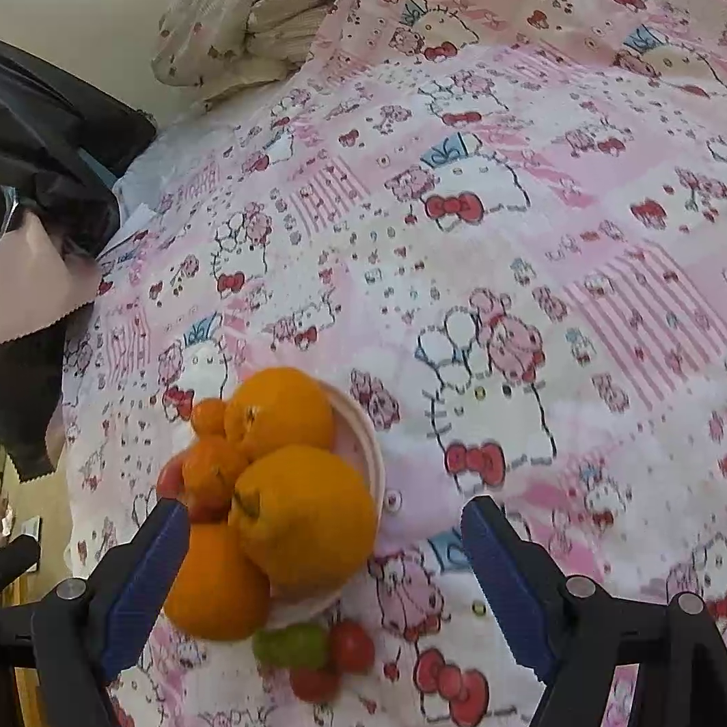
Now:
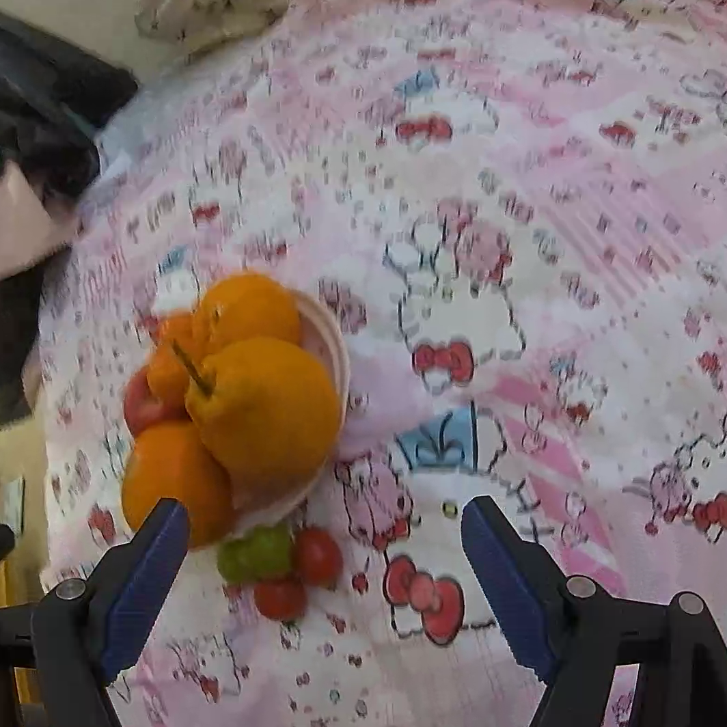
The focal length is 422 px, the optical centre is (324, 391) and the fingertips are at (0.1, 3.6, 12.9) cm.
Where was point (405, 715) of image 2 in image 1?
out of view
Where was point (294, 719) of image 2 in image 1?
out of view
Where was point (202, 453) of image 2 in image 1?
[241, 556]
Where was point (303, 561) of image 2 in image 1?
[337, 651]
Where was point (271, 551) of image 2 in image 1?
[306, 643]
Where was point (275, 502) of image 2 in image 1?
[310, 599]
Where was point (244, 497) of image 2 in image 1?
[280, 592]
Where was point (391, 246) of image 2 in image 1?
[423, 337]
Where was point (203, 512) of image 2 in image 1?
[241, 613]
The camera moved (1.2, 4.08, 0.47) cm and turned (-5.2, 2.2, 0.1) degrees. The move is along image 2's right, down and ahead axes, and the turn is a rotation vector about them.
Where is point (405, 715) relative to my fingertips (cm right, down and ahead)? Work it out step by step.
In image 1: out of view, so can't triangulate
Depth ≈ 17.5 cm
Right of the camera ≈ 4.4 cm
Down from the camera ≈ 17.4 cm
Offset = (right, down, depth) - fingertips = (4.4, 17.4, 17.5) - (0.1, 3.6, 12.9) = (4.3, 13.8, 4.6) cm
Is that point where the fingertips would close? no
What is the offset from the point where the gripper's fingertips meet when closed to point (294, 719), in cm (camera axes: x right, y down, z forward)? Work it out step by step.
In image 1: out of view, so can't triangulate
Depth ≈ 20.2 cm
Right of the camera ≈ -1.9 cm
Down from the camera ≈ 20.2 cm
Offset = (right, down, depth) - fingertips = (-1.9, 20.2, 20.2) - (0.1, 3.6, 12.9) = (-2.0, 16.6, 7.3) cm
Is that point where the fingertips would close? no
